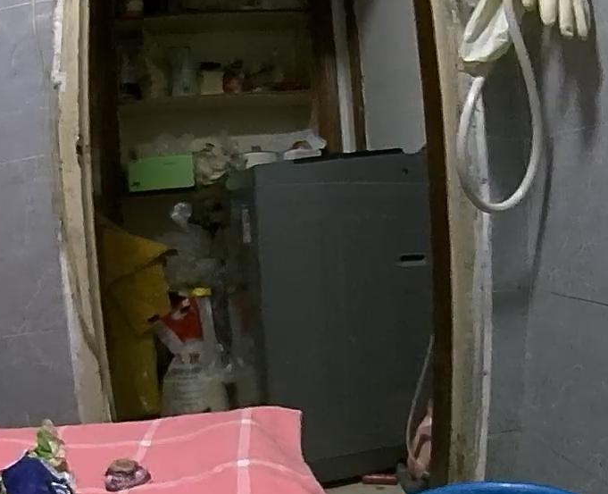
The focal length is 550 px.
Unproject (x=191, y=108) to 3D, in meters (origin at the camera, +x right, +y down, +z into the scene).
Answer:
(-0.449, -0.579, 2.172)

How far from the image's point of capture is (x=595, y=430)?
2.646ft

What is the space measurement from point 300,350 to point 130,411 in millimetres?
821

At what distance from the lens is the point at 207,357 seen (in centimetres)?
181.2

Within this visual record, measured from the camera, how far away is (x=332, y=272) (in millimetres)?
1338

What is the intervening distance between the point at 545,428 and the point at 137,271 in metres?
1.34

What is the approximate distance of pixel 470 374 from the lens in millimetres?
1035

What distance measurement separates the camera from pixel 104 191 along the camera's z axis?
2.02 meters

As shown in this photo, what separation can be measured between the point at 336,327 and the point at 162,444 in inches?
33.97

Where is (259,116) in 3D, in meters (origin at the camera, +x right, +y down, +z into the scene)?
(-0.180, -0.548, 2.240)

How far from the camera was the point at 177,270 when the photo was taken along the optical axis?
6.338 feet

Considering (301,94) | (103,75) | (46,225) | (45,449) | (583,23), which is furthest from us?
(301,94)

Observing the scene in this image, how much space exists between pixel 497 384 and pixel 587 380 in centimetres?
22.2

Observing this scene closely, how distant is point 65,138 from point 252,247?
58.6 centimetres

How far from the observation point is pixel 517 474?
1036mm

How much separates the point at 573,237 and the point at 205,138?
1.62 metres

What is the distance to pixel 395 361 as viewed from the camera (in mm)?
1383

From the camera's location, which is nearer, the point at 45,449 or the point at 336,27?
the point at 45,449

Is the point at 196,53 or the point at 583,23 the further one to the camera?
the point at 196,53

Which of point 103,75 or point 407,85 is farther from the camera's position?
point 103,75

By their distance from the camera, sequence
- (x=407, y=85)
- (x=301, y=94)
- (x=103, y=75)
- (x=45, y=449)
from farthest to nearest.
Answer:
(x=301, y=94)
(x=103, y=75)
(x=407, y=85)
(x=45, y=449)

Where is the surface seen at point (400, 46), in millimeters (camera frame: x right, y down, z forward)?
(301, -655, 1661)

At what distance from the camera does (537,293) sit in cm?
99.3
